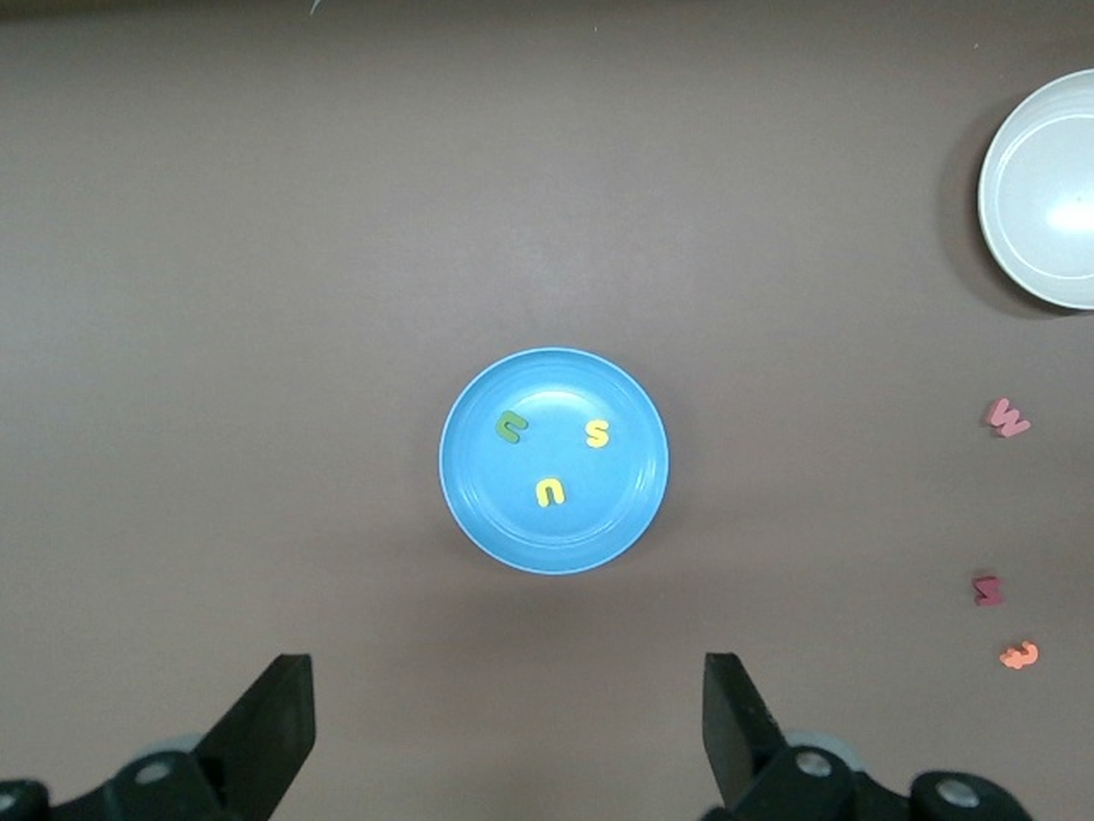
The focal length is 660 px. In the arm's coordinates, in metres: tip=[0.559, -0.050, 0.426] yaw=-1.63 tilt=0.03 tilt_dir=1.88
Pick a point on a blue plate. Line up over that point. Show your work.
Blue plate: at (552, 440)
Going straight down, the gripper lands at: (553, 441)
Offset right in the picture ≈ -0.001 m
Offset up in the picture ≈ 0.001 m
Picture right, in the arm's axes = (cos(yaw), sin(yaw)) = (cos(-1.63), sin(-1.63)) = (-0.059, -0.998)
Picture up, in the arm's axes = (-sin(yaw), cos(yaw)) = (0.998, -0.059)
Move = offset right × picture right + offset up × picture up = -0.001 × (-0.059, -0.998) + 0.001 × (0.998, -0.059) = (0.001, 0.001) m
New position = tip + move = (0.559, -0.050) + (0.001, 0.001) = (0.560, -0.049) m
Length of the move = √(0.001² + 0.001²) = 0.001 m
Lined up before the move (within 0.02 m)? 0.001 < 0.02, so yes
